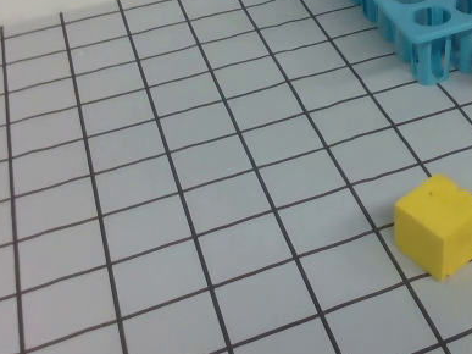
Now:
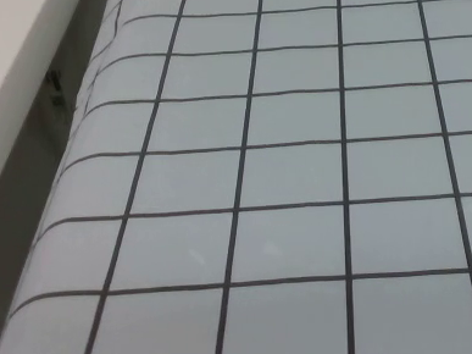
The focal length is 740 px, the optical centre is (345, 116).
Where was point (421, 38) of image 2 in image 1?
[175, 192]
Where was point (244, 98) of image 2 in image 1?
[15, 298]
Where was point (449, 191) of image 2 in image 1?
[222, 345]
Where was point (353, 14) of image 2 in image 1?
[107, 180]
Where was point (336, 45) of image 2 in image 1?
[96, 218]
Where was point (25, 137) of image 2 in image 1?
out of view
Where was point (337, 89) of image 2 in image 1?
[105, 266]
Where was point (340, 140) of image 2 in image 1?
[117, 320]
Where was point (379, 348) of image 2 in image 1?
out of view
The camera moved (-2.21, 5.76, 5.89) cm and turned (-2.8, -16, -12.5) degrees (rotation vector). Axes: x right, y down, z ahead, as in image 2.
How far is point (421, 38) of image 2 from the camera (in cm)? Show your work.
Same point in image 1: (175, 192)
Lens distortion: small
With the camera's turn undone = (175, 192) rotated by (2.8, 16, 12.5) degrees = (375, 139)
Disparity in y = 139 - 38 = 101 px
Pixels from centre = 139 - 116 = 23 px
Depth = (focal length * move down - pixels from centre * move ahead) / disparity = (740 * 5.76 - 23 * 5.89) / 101 = (4262.4 - 135.47) / 101 = 4126.93 / 101 = 40.9 cm
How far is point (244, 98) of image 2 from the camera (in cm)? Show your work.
Same point in image 1: (15, 298)
Lens distortion: small
With the camera's turn undone = (15, 298) rotated by (2.8, 16, 12.5) degrees = (217, 199)
Disparity in y = 199 - 98 = 101 px
Pixels from centre = 199 - 116 = 83 px
Depth = (focal length * move down - pixels from centre * move ahead) / disparity = (740 * 5.76 - 83 * 5.89) / 101 = (4262.4 - 488.87) / 101 = 3773.53 / 101 = 37.4 cm
